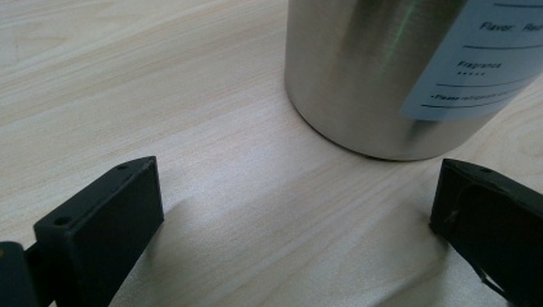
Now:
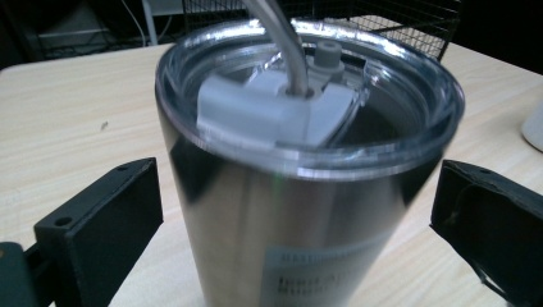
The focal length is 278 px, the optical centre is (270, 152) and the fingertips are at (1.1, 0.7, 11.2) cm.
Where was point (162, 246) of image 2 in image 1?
[206, 39]
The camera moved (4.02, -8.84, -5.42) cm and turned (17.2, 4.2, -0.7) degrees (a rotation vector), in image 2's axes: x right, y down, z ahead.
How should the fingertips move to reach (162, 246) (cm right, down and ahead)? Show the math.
In image 1: (206, 39)
Lens distortion: small
Without the rotation = (206, 39) rotated by (-17.2, -4.2, 0.7) degrees = (190, 126)
Shift in y = 126 − 246 = -120 px
Pixels from centre = 126 − 152 = -26 px
Depth = (focal length × move down − pixels from centre × move ahead) / shift = (278 × (-8.84) − (-26) × (-5.42)) / (-120) = (-2457.52 − 140.92) / (-120) = -2598.44 / (-120) = 21.7 cm
Right of the camera = (x − centre x) × depth / focal length = (162 − 270) × 21.7 / 278 = -8.4 cm
Down from the camera = (y − centre y) × depth / focal length = (246 − 152) × 21.7 / 278 = 7.3 cm
Offset = (right, down, depth) − fingertips = (-8.4, 7.3, 21.7) − (1.1, 0.7, 11.2) = (-9.5, 6.6, 10.5) cm
Between the fingers? no
